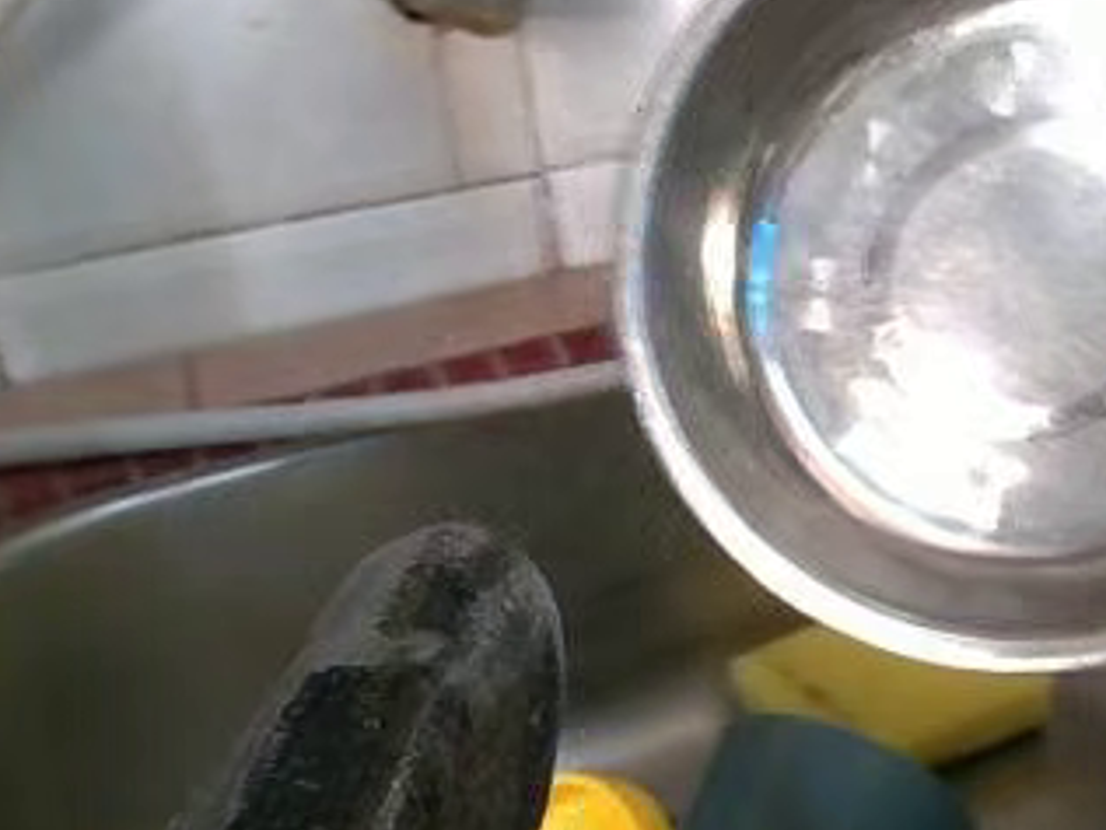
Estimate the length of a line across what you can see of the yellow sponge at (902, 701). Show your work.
Physical size ≈ 10.7 cm
Edges: (734, 665), (1031, 730)
Apparent size = √((1031 − 734)² + (730 − 665)²) = 304 px
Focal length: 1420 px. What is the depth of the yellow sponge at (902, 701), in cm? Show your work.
Distance from the camera = focal length × physical size ÷ apparent size = 1420 × 10.7 ÷ 304 = 50.0 cm
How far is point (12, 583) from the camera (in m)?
0.38
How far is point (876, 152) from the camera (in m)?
0.27
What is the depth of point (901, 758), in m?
0.39
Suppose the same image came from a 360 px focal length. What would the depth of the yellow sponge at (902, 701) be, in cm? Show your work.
Distance from the camera = focal length × physical size ÷ apparent size = 360 × 10.7 ÷ 304 = 12.7 cm
